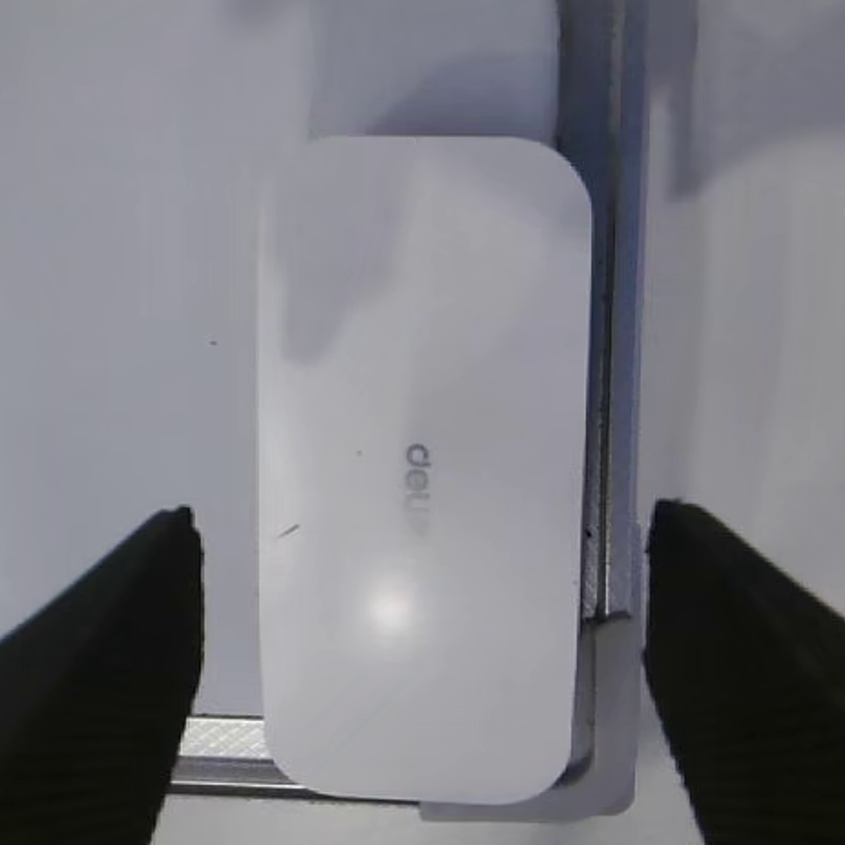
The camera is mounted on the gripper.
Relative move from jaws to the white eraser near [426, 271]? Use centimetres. right by 0.3 cm, up by 2.1 cm and forward by 6.3 cm
